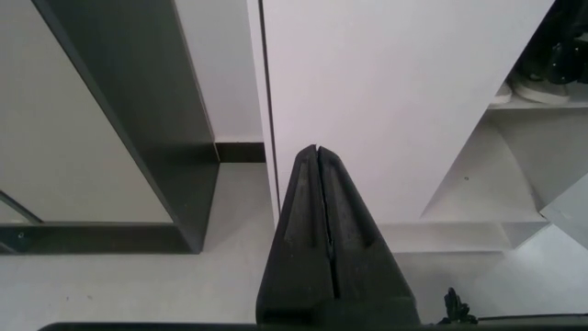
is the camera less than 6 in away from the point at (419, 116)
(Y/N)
N.
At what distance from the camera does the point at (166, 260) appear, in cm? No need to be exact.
The point at (166, 260) sits about 52 cm away.
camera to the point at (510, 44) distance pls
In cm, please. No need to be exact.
Close to 23 cm.
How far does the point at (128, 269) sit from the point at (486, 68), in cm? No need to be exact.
I'd say 57 cm.
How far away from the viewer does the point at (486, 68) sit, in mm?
Maybe 246 mm.
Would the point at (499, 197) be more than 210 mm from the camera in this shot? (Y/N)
Y.
